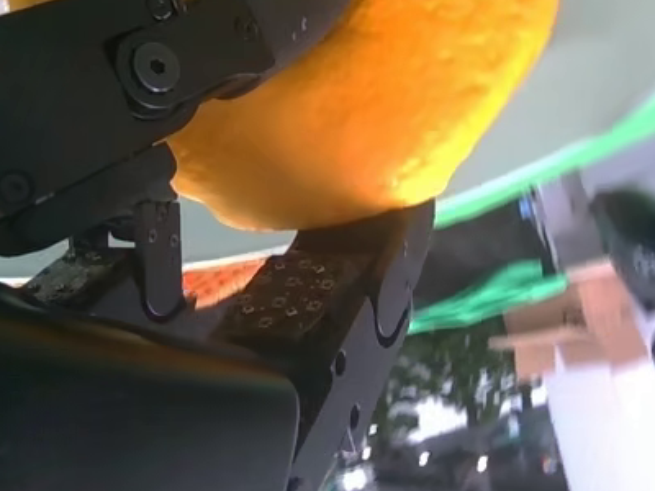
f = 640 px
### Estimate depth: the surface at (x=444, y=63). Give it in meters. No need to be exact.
~0.11 meters

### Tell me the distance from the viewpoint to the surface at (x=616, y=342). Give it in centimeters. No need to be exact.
~228 centimeters

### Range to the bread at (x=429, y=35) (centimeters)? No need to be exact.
~11 centimeters

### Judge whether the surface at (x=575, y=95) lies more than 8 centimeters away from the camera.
yes

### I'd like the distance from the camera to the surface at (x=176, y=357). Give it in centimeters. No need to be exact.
~7 centimeters

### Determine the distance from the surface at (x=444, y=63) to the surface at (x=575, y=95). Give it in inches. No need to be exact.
~3 inches

